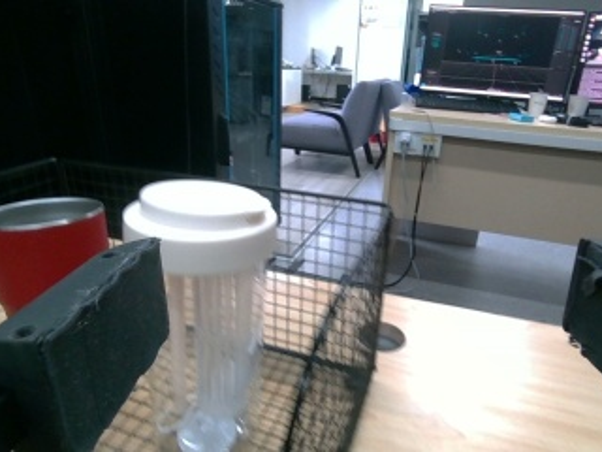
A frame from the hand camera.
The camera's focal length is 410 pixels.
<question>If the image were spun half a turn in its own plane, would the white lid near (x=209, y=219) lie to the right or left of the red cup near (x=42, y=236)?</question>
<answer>left</answer>
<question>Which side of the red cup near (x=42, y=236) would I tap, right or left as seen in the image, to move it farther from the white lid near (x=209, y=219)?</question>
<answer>right</answer>
